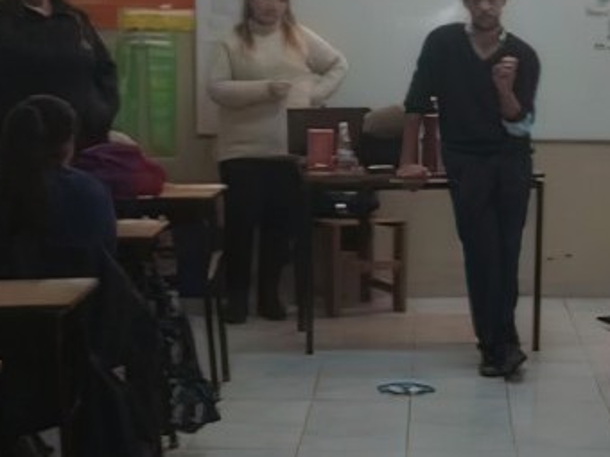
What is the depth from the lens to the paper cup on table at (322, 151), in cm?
574.4
